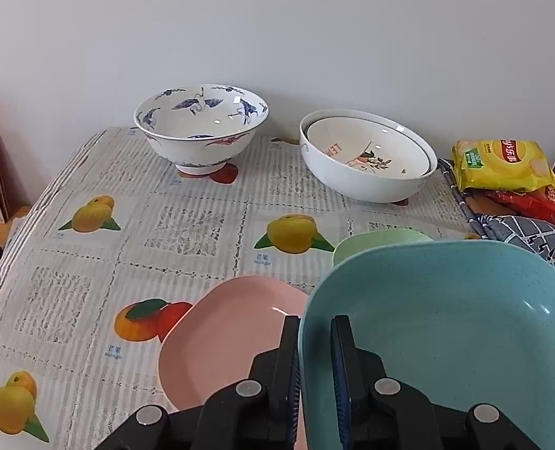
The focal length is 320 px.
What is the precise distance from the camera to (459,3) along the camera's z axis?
1.202 feet

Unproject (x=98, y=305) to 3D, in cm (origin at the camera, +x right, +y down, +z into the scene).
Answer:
(-17.3, 7.3, 26.8)

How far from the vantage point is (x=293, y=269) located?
327 mm

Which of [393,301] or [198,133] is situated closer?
[393,301]

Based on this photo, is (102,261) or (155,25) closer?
(102,261)

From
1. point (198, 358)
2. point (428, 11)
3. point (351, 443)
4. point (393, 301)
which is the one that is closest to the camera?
point (351, 443)

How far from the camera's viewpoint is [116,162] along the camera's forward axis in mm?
432

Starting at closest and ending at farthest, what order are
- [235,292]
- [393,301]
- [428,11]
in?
[393,301] → [235,292] → [428,11]

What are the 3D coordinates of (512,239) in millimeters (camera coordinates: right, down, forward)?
(293, 14, 327)

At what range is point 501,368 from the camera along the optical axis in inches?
4.52

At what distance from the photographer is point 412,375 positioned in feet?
0.39

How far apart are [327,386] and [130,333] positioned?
0.21 metres

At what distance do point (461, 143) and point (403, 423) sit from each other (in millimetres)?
537

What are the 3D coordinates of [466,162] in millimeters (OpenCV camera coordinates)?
(292, -103, 437)

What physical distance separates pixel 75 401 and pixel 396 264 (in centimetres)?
26.3

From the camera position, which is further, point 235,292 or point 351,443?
point 235,292

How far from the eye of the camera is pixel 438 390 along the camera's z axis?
0.11 meters

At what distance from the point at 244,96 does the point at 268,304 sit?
12.59 inches

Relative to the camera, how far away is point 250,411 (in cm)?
7.1

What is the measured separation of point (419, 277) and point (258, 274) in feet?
0.65

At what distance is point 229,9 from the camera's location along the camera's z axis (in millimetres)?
404

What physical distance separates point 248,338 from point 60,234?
0.854 feet

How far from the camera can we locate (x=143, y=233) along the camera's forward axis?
33.8 centimetres
